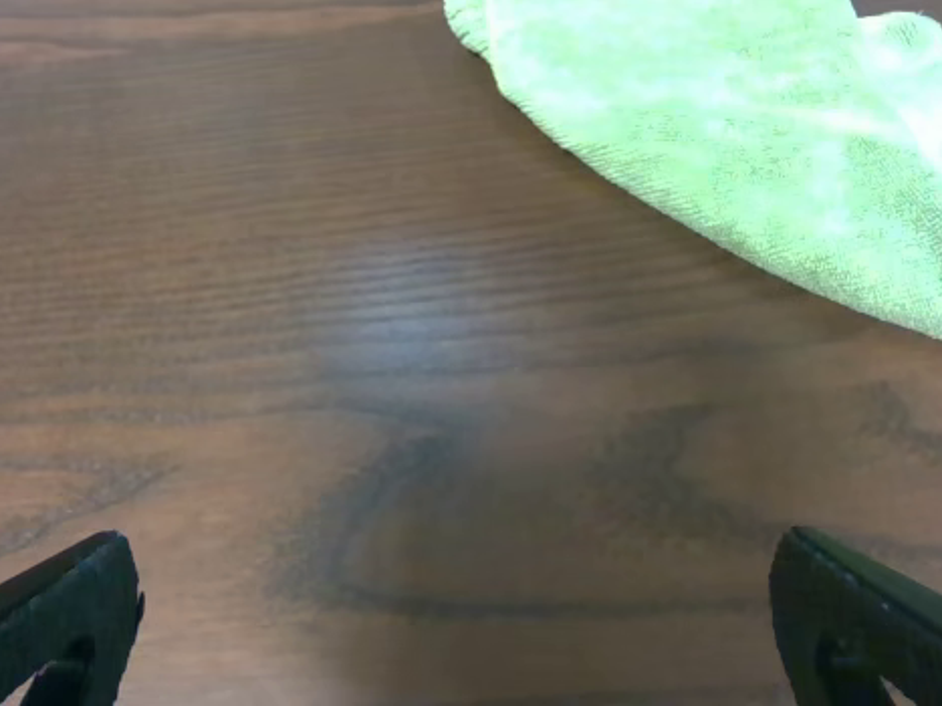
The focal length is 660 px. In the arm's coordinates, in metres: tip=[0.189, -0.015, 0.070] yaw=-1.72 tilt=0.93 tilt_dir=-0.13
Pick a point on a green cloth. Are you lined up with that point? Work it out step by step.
Green cloth: at (773, 144)
Going straight down, the gripper lands at: (450, 632)
Error right in the picture: about 0.108 m
Error up in the picture: about 0.149 m
Picture right, in the arm's axes = (cos(yaw), sin(yaw)) = (cos(-1.72), sin(-1.72)) = (-0.149, -0.989)
Picture up, in the arm's axes = (-sin(yaw), cos(yaw)) = (0.989, -0.149)
Move = error right * picture right + error up * picture up = 0.108 * (-0.149, -0.989) + 0.149 * (0.989, -0.149) = (0.131, -0.129) m
Goal = tip + move = (0.189, -0.015) + (0.131, -0.129) = (0.320, -0.144) m
Length of the move = sqrt(0.131^2 + (-0.129)^2) = 0.184 m
Lined up (within 0.02 m)? 0.184 >= 0.02, so no
